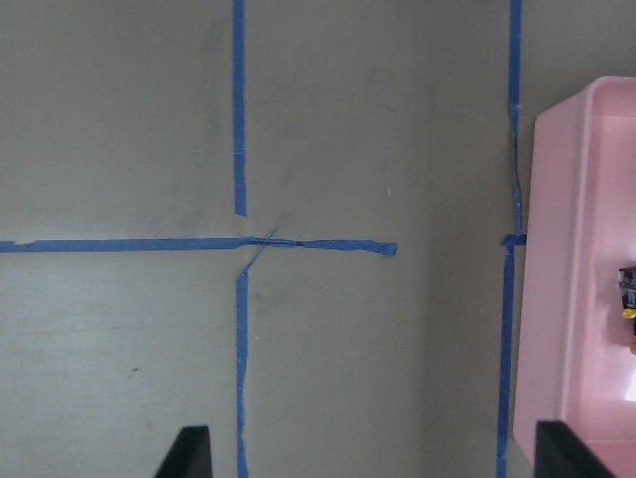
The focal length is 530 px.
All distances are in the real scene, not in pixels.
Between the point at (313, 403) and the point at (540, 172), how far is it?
28.2 cm

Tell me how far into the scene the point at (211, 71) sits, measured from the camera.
44.8 cm

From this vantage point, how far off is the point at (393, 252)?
46.9 cm

